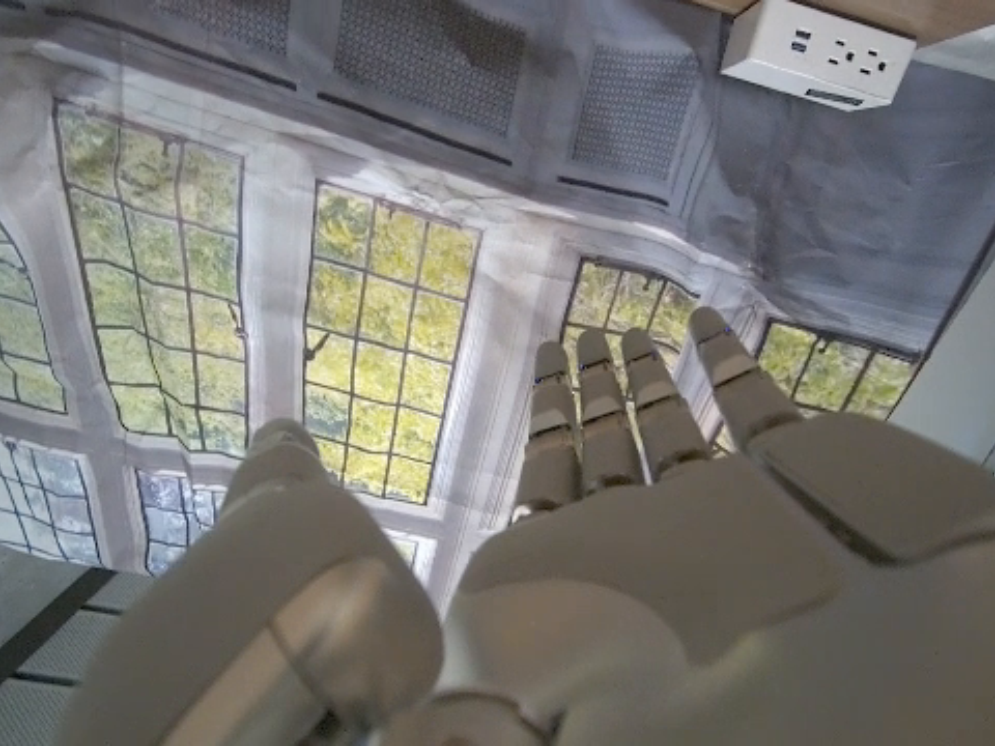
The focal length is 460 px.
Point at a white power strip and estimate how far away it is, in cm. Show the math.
Pixel: (807, 52)
Edges: (732, 29), (900, 81)
Span in pixels = sqrt((900 - 732)**2 + (81 - 29)**2) = 176 px
Real span ~ 15.2 cm
Distance = focal length * real span / span in pixels = 460 * 15.2 / 176 = 39.7 cm
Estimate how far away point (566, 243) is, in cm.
50.7
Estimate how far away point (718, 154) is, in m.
0.472
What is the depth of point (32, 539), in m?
0.686
